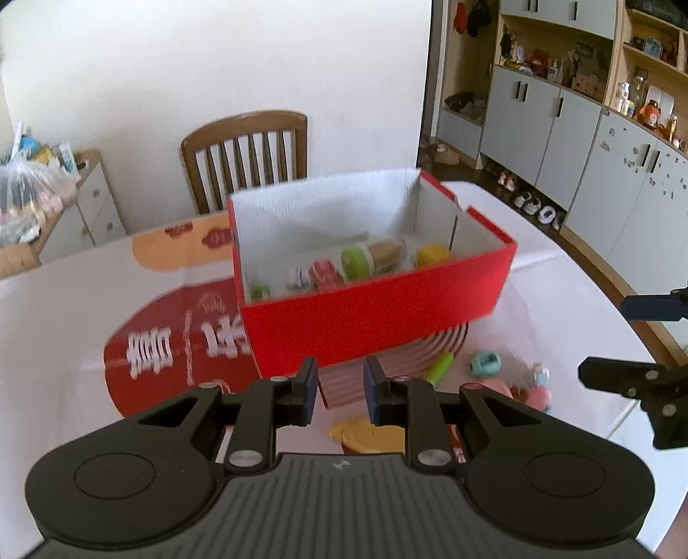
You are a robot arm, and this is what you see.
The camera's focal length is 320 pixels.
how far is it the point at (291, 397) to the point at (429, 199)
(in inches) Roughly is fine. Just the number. 16
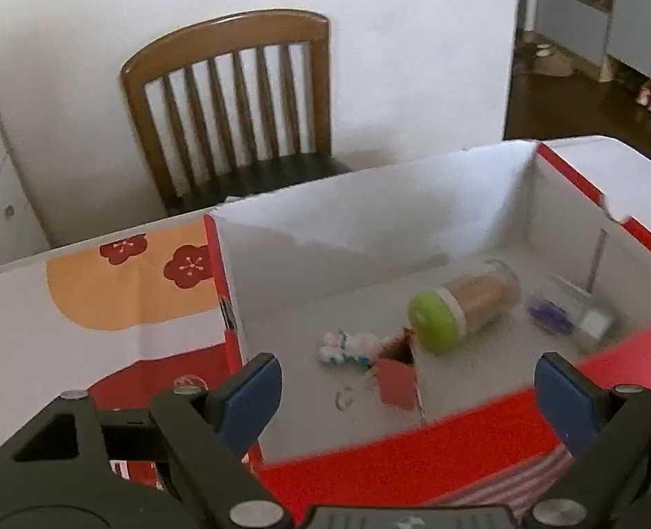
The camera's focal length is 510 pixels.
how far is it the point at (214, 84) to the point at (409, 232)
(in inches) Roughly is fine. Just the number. 32
